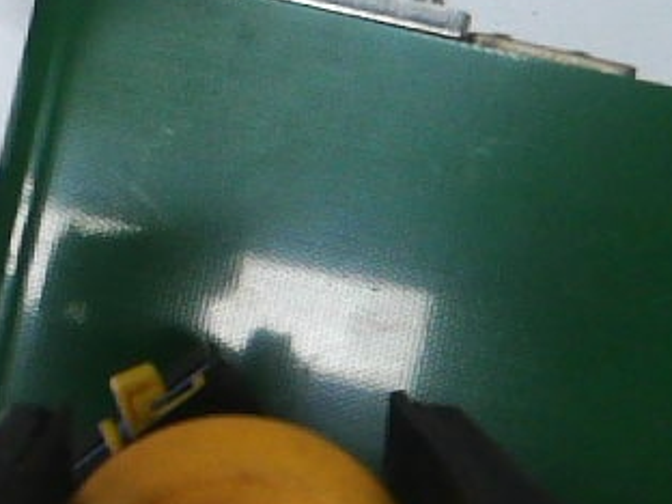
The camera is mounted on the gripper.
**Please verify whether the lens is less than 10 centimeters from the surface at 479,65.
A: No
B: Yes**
A: No

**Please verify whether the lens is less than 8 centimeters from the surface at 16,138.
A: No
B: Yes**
A: No

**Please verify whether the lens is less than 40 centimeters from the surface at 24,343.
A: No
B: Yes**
B: Yes

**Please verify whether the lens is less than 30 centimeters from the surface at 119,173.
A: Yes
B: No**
A: Yes

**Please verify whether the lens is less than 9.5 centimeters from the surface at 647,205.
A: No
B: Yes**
A: No

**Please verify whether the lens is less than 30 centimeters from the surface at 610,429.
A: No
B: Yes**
B: Yes

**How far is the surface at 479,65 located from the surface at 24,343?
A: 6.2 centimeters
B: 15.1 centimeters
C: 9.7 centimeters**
C: 9.7 centimeters

